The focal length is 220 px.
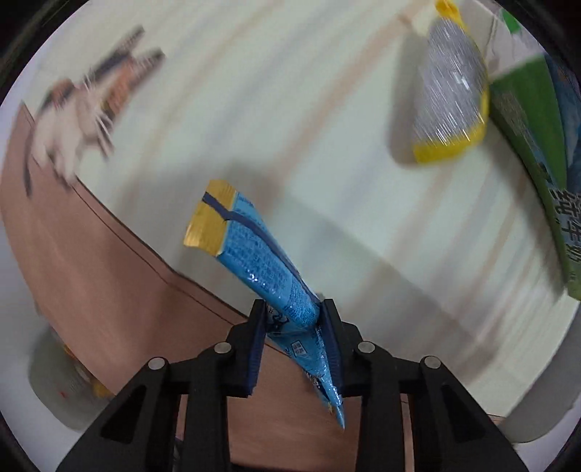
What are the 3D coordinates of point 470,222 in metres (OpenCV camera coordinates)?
(0.129, -0.016, 0.123)

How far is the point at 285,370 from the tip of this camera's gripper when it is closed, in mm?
64

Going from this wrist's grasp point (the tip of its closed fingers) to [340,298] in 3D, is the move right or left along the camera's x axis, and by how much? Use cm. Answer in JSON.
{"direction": "right", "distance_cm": 3.2}

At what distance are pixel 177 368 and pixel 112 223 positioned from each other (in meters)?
0.14

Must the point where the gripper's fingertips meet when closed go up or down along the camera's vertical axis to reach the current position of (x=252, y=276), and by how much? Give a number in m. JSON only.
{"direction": "up", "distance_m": 0.024}

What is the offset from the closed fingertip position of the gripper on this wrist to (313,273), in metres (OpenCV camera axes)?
(0.014, -0.018, 0.005)

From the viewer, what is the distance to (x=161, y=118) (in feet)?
0.40

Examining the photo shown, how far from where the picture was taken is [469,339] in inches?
5.55

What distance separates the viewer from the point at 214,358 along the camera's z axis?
6.9cm

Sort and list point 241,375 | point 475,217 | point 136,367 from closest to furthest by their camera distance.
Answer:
1. point 241,375
2. point 475,217
3. point 136,367

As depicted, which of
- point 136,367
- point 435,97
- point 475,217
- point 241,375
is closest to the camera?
point 241,375

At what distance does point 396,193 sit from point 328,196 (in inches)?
1.70

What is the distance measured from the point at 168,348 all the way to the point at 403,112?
252 millimetres

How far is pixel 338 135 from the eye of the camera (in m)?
0.12

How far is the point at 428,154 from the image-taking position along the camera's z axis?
0.11m

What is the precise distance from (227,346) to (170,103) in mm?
159

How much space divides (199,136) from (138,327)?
165mm

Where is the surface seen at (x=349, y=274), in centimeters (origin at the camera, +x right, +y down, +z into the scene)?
(3.6, 1.8, 13.5)

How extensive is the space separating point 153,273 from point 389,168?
176mm

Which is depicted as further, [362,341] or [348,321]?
[348,321]

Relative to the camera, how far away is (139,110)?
12.0 cm

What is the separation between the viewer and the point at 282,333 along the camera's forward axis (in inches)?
4.30

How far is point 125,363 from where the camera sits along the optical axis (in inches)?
6.51

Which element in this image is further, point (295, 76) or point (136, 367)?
point (136, 367)

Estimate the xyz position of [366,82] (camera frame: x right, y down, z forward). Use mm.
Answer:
(49, -105, 111)

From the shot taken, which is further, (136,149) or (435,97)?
(136,149)

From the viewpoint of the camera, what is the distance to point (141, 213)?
13.5 cm
